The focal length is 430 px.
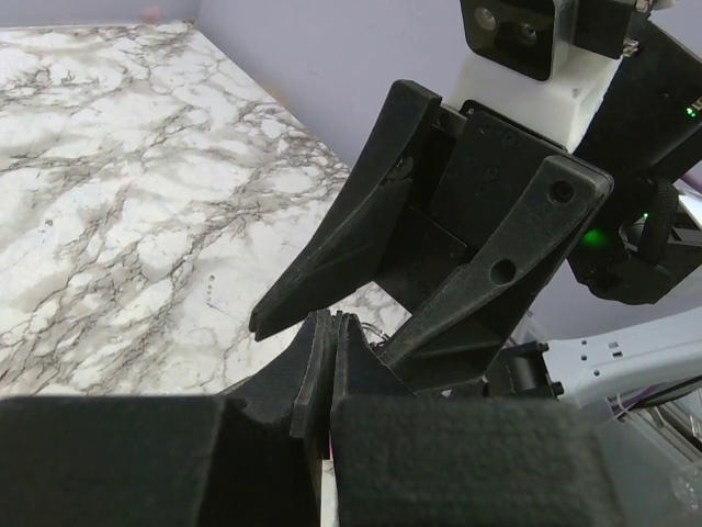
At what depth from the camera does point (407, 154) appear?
0.585ft

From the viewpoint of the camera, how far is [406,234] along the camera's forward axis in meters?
0.20

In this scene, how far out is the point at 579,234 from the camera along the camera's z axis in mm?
149

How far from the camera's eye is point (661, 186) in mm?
230

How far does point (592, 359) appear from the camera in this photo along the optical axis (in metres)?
0.43

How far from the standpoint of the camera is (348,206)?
182 mm

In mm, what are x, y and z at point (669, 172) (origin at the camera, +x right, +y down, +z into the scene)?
(168, -51, 227)

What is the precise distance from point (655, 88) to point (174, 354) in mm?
416

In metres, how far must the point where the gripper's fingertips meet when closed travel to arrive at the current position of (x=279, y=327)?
0.04

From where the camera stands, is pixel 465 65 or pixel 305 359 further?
pixel 465 65

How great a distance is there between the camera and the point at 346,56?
2.320ft

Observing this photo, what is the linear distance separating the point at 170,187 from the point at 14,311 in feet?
0.74

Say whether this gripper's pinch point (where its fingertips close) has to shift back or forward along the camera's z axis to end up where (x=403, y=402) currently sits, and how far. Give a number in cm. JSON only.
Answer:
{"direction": "back", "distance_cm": 11.5}

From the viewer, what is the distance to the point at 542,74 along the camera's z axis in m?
0.16

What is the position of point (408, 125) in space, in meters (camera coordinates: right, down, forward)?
(0.022, -0.058, 0.175)

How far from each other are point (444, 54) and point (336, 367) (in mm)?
656

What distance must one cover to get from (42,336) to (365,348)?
0.38 m

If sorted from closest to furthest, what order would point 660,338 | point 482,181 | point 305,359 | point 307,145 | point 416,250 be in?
1. point 305,359
2. point 482,181
3. point 416,250
4. point 660,338
5. point 307,145

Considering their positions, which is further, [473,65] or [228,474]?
[473,65]

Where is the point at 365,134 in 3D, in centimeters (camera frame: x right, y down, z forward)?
(1.9, -23.6, 75.5)

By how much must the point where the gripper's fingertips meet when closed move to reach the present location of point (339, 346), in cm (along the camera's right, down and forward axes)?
(0.3, 0.1, -4.1)

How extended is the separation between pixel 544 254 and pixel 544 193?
0.02m

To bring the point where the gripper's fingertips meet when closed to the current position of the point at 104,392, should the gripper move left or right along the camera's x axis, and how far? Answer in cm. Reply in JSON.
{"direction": "left", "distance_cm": 20.8}

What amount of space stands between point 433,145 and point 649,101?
101mm

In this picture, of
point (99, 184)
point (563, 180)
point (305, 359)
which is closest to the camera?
point (305, 359)

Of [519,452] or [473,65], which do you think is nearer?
[519,452]

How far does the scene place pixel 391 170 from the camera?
17.9 cm
